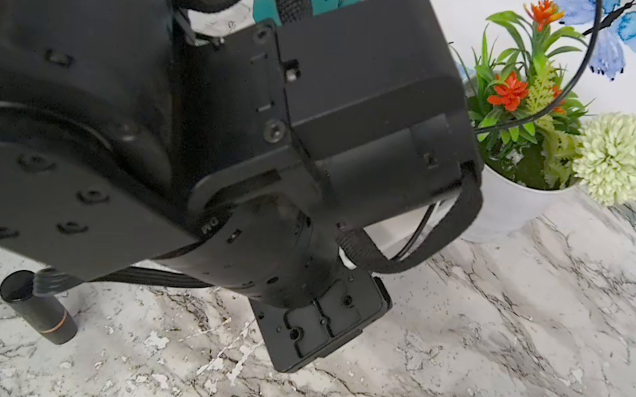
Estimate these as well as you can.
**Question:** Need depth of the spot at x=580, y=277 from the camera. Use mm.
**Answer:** 429 mm, roughly.

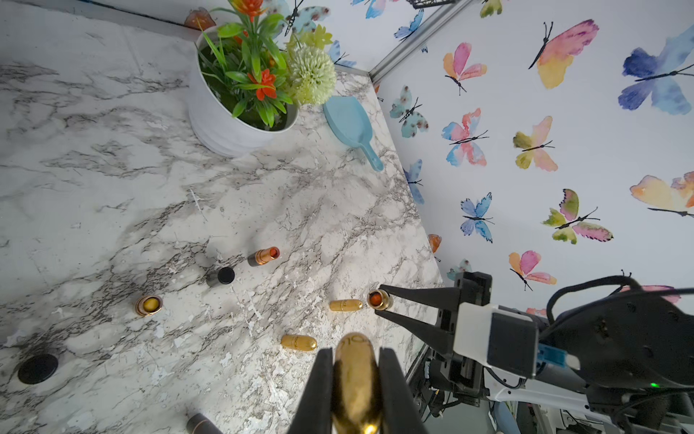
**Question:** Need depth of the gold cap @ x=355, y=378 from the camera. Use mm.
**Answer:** 74 mm, roughly.

